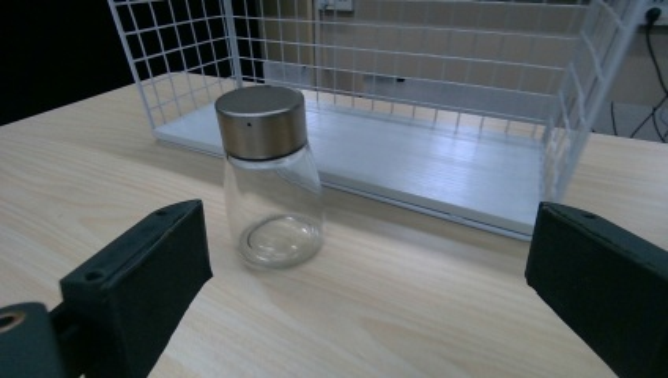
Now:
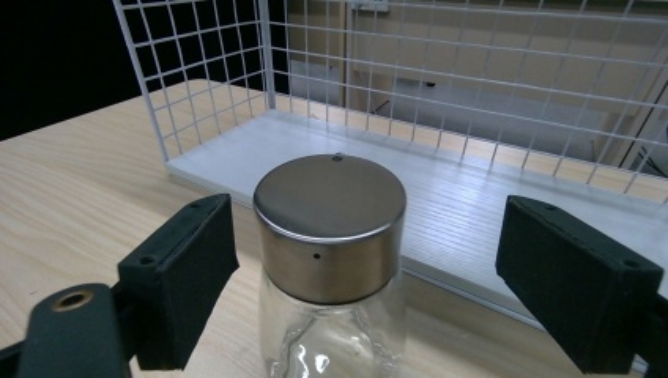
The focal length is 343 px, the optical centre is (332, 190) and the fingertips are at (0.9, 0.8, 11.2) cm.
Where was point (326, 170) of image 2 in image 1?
[260, 90]
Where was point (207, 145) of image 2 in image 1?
[186, 117]
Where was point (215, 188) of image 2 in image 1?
[195, 145]
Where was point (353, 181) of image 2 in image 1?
[274, 94]
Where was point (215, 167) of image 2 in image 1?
[194, 131]
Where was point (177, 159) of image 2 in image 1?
[162, 127]
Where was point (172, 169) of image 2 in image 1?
[159, 134]
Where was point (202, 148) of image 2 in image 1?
[182, 119]
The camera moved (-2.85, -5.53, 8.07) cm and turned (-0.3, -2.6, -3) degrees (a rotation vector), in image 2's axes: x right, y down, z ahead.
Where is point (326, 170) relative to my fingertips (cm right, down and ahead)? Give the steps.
Match in image 1: (260, 90)
Lens distortion: small
Corrected for the turn = (260, 90) rotated by (0.3, 2.6, 3) degrees = (281, 86)
Shift in y = 86 - 170 = -84 px
Pixels from centre = 86 - 190 = -104 px
Depth = (focal length * move down - pixels from centre * move ahead) / shift = (343 * (-5.53) - (-104) * 8.07) / (-84) = (-1896.79 - (-839.28)) / (-84) = -1057.51 / (-84) = 12.6 cm
Right of the camera = (x - centre x) * depth / focal length = (326 - 332) * 12.6 / 343 = -0.2 cm
Down from the camera = (y - centre y) * depth / focal length = (170 - 190) * 12.6 / 343 = -0.7 cm
From the fingertips = (right, down, depth) - fingertips = (-0.2, -0.7, 12.6) - (0.9, 0.8, 11.2) = (-1.1, -1.5, 1.4) cm
Would the fingertips close on that exact spot? no
